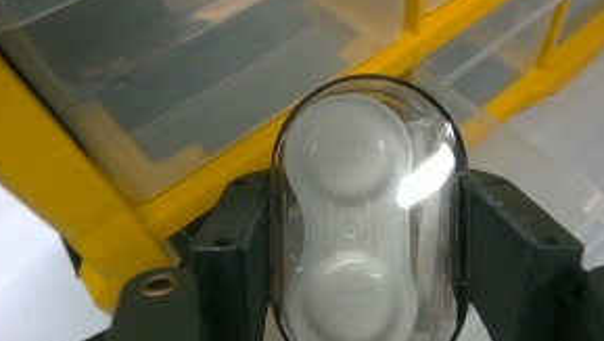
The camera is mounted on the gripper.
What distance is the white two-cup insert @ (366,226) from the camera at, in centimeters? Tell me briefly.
The white two-cup insert @ (366,226) sits about 8.0cm away.
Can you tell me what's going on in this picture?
A dark gripper is holding a clear, rounded case with a white piece inside that has two round ends. Behind it is a yellow-framed unit with see-through drawers or bins, standing on a pale surface.
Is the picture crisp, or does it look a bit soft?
It looks a bit soft and grainy, with a bright glare on the clear case.
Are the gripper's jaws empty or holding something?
Holding something
